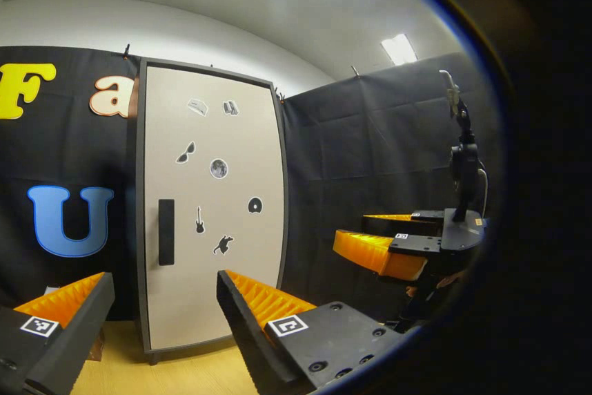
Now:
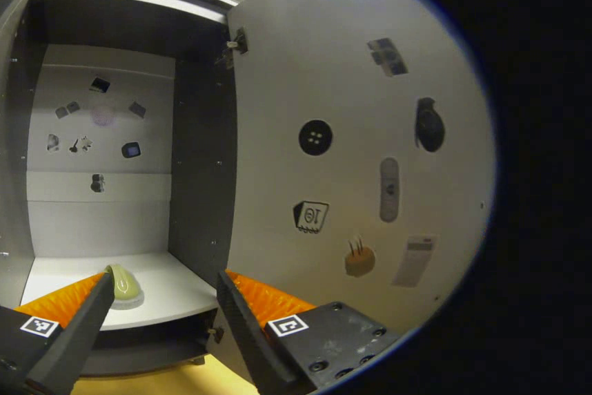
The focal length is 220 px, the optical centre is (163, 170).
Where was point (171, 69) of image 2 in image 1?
hidden
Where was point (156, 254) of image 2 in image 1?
hidden
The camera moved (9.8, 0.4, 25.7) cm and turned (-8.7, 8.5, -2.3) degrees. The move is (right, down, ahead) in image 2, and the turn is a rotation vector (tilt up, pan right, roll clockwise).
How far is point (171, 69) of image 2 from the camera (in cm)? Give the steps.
Same point in image 1: hidden, so can't triangulate
Estimated depth ~ 55.9 cm
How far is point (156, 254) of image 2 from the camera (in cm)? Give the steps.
Same point in image 1: hidden, so can't triangulate
Estimated depth ~ 54.1 cm
